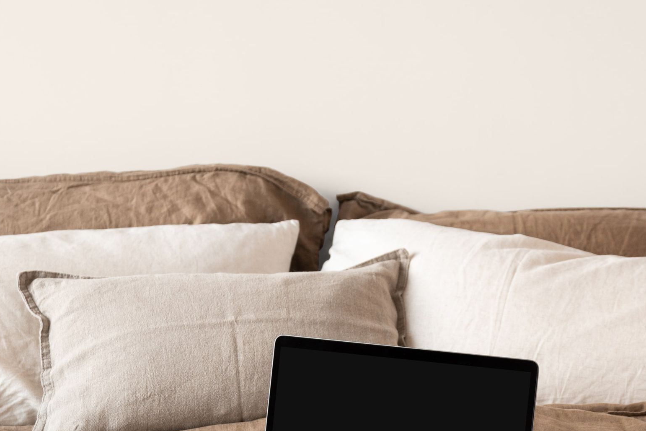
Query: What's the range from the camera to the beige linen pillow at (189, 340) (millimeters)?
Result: ~1641 mm
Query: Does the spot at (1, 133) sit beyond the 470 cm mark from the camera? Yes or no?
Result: No
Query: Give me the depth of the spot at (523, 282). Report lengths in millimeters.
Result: ~1788 mm
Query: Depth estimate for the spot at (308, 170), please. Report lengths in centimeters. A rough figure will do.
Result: ~220 cm
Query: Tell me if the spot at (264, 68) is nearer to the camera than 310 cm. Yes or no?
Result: Yes
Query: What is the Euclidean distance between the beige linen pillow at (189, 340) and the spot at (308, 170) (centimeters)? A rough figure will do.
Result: ~63 cm
